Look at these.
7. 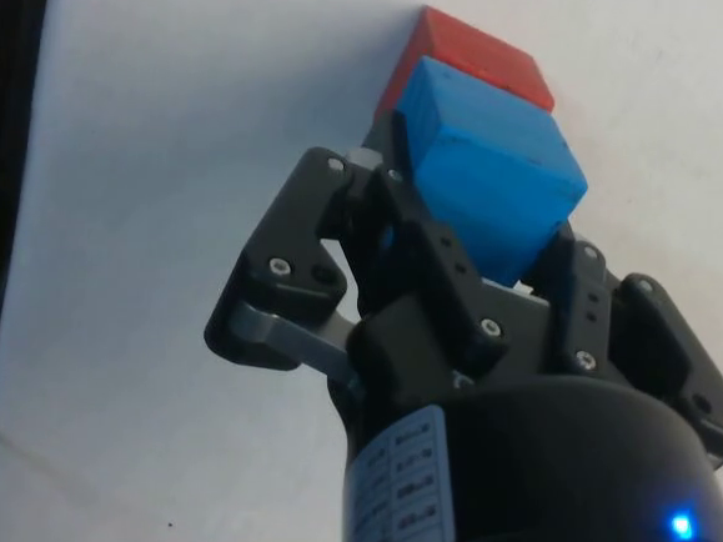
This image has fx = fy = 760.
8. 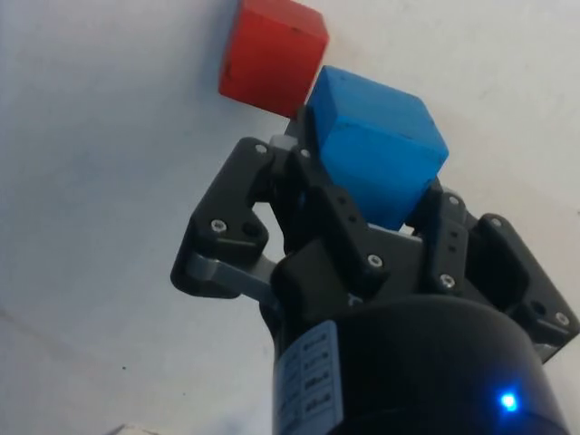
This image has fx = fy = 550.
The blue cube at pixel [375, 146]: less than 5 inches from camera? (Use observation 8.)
no
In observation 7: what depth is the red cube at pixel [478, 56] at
10.8 inches
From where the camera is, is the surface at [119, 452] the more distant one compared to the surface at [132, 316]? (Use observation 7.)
yes
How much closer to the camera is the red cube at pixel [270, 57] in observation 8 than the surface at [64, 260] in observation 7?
2.7 inches
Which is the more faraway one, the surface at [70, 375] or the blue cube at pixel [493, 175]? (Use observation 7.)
the surface at [70, 375]
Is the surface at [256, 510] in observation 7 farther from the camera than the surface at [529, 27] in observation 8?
yes
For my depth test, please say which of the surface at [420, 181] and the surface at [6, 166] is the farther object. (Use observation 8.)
the surface at [6, 166]
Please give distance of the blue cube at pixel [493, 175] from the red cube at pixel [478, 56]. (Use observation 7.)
3.5 inches
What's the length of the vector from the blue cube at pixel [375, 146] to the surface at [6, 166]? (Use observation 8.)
11.5 inches
